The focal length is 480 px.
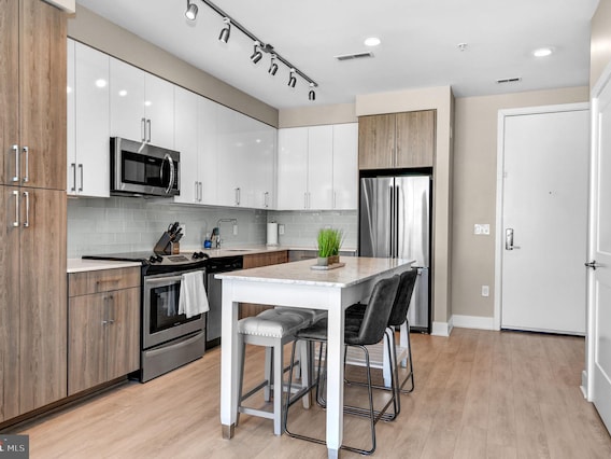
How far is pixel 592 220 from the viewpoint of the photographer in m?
3.13

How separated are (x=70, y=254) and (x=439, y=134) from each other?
370 cm

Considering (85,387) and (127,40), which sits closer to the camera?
(85,387)

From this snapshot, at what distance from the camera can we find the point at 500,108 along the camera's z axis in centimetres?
528

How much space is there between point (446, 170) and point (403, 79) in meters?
1.04

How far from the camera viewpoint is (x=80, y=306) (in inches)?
116

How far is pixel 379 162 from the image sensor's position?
5301mm

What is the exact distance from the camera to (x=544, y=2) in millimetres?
3131

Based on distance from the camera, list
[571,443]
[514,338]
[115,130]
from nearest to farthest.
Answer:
1. [571,443]
2. [115,130]
3. [514,338]

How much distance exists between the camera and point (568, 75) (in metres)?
4.62

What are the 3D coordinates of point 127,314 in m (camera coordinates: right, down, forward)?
(-1.23, 0.58, 3.29)

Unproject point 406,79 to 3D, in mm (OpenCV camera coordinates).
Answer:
(1001, -1495, 4772)

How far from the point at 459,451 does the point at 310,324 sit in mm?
1048

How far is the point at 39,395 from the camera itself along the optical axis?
2679 millimetres

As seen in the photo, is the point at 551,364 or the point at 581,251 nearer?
the point at 551,364

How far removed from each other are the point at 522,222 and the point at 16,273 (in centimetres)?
475

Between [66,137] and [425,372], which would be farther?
[425,372]

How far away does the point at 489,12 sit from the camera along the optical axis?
3.28 m

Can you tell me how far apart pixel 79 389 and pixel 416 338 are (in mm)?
3191

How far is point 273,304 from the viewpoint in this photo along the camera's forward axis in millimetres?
2502

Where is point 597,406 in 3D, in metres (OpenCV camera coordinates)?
(1.79, 1.09, 2.96)

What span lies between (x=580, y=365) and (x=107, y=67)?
4412 mm

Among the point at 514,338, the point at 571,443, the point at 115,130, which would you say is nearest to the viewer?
the point at 571,443
